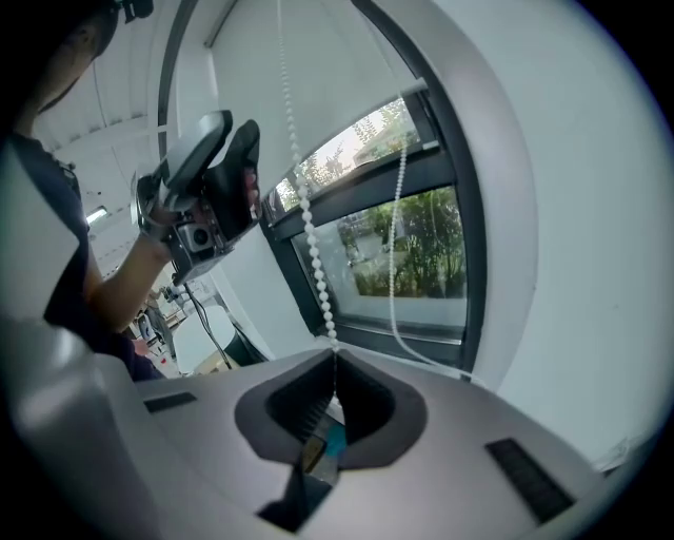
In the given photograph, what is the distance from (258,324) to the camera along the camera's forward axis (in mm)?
660

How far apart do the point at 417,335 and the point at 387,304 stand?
0.218m

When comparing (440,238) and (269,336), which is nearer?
(440,238)

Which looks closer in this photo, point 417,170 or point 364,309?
point 417,170

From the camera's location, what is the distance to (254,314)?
2.128 ft

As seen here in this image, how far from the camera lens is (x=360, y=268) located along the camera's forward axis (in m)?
0.783

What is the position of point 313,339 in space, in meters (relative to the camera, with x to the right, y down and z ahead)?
(-0.153, 0.390, 0.873)

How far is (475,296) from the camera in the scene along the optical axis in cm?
28.3

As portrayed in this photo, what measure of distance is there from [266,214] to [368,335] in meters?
0.753

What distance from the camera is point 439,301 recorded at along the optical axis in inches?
23.35

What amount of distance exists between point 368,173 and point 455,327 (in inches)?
25.71

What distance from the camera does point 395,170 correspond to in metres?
0.317

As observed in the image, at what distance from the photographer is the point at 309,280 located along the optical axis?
872 mm

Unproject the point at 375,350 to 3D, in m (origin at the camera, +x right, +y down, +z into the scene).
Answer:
(0.154, 0.341, 0.636)

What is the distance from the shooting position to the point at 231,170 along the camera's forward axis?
0.406 feet

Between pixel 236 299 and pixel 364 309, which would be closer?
pixel 236 299

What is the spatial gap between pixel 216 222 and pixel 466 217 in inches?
15.07
